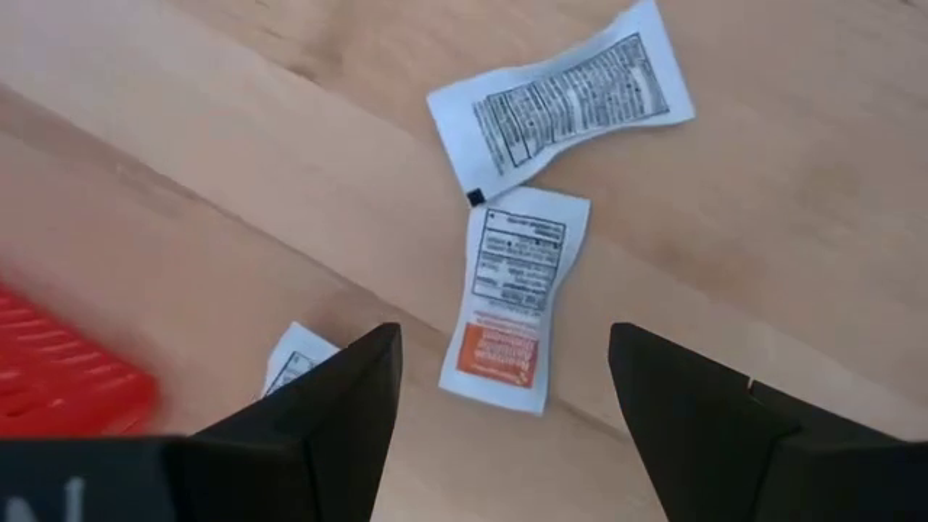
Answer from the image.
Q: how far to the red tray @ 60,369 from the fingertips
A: 0.13 meters.
